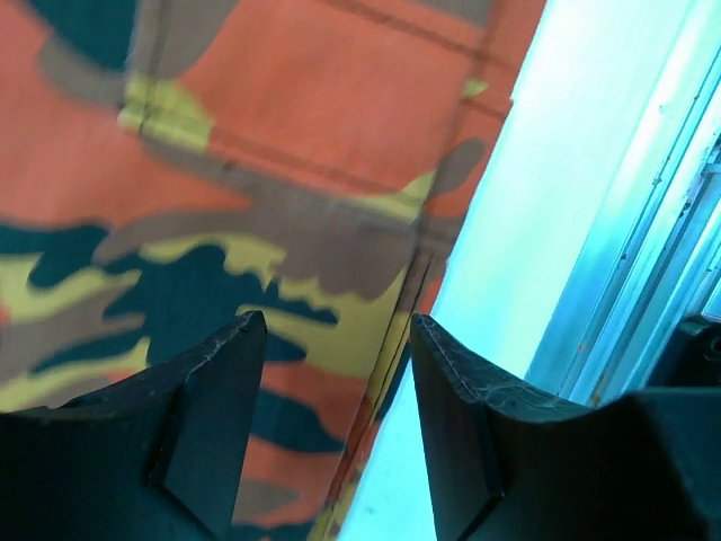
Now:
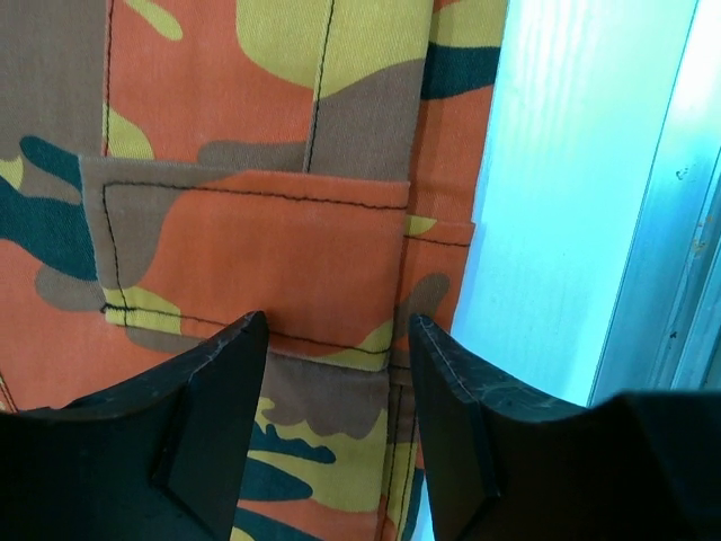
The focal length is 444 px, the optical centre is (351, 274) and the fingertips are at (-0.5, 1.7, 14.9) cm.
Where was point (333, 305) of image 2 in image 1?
[385, 141]
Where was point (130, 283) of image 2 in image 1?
[167, 75]
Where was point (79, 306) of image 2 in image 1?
[90, 94]
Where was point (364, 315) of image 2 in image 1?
[413, 157]
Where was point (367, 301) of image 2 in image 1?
[419, 143]
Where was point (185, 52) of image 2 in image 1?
out of view
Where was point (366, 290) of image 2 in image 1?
[421, 130]
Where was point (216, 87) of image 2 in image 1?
out of view
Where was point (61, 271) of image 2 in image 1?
[76, 46]
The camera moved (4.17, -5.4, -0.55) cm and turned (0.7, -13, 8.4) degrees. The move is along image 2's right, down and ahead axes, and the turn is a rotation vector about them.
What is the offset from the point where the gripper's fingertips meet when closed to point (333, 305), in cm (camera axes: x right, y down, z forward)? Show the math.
Same point in image 1: (385, 141)
Lens distortion: small
With the camera's turn undone = (385, 141) rotated by (-0.7, 13, -8.4) degrees = (469, 131)
Shift in y = 131 − 305 = -174 px
Pixels from centre = 131 − 274 = -143 px
Depth = (focal length × move down − pixels from centre × move ahead) ÷ shift = (444 × (-5.4) − (-143) × (-0.55)) ÷ (-174) = (-2397.6 − 78.65) ÷ (-174) = -2476.25 ÷ (-174) = 14.2 cm
Right of the camera = (x − centre x) × depth ÷ focal length = (333 − 351) × 14.2 ÷ 444 = -0.6 cm
Down from the camera = (y − centre y) × depth ÷ focal length = (305 − 274) × 14.2 ÷ 444 = 1.0 cm
Offset = (right, down, depth) − fingertips = (-0.6, 1.0, 14.2) − (-0.5, 1.7, 14.9) = (-0.1, -0.7, -0.7) cm
Would the fingertips close on that exact spot? yes
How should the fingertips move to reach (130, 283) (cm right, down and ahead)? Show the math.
Same point in image 1: (167, 75)
Lens distortion: small
With the camera's turn undone = (167, 75) rotated by (-0.7, 13, -8.4) degrees = (253, 115)
Shift in y = 115 − 283 = -168 px
Pixels from centre = 115 − 274 = -159 px
Depth = (focal length × move down − pixels from centre × move ahead) ÷ shift = (444 × (-5.4) − (-159) × (-0.55)) ÷ (-168) = (-2397.6 − 87.45) ÷ (-168) = -2485.05 ÷ (-168) = 14.8 cm
Right of the camera = (x − centre x) × depth ÷ focal length = (130 − 351) × 14.8 ÷ 444 = -7.4 cm
Down from the camera = (y − centre y) × depth ÷ focal length = (283 − 274) × 14.8 ÷ 444 = 0.3 cm
Offset = (right, down, depth) − fingertips = (-7.4, 0.3, 14.8) − (-0.5, 1.7, 14.9) = (-6.9, -1.4, -0.1) cm
Would the fingertips close on that exact spot? no
